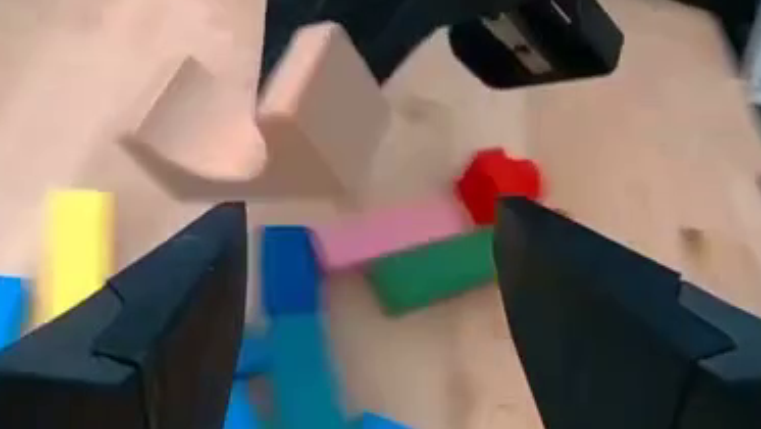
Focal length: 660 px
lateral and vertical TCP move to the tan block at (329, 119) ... Left 5 mm, up 7 mm
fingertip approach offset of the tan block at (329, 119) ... 39 mm
